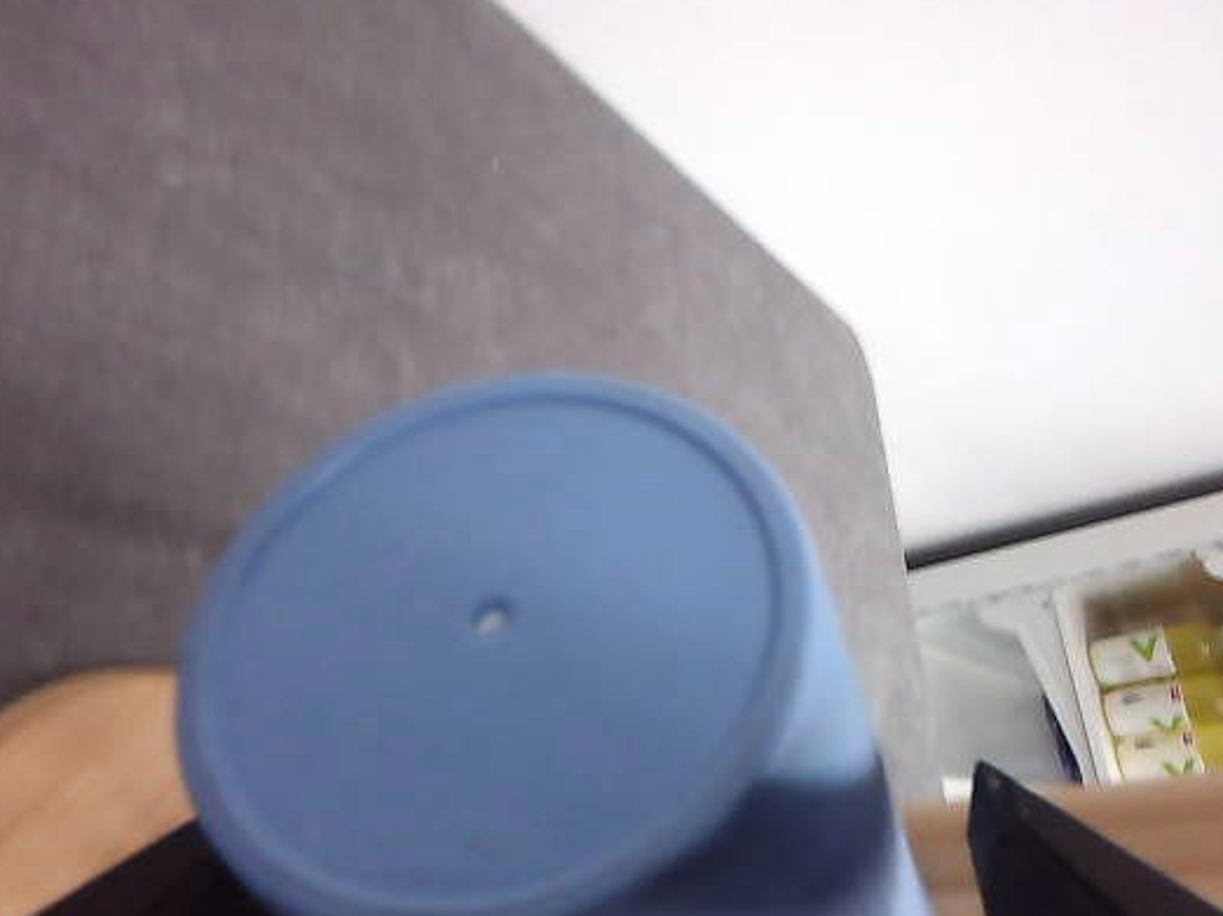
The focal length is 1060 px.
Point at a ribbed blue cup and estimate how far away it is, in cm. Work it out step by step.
Location: (525, 736)
Endpoints: (245, 880), (859, 692)
Apparent span = √((859 − 245)² + (880 − 692)²) = 642 px
True span ≈ 5.5 cm
Distance from the camera = focal length × true span / apparent span = 1060 × 5.5 / 642 = 9.1 cm
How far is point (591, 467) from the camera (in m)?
0.100
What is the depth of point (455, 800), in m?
0.085
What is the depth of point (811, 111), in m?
0.720
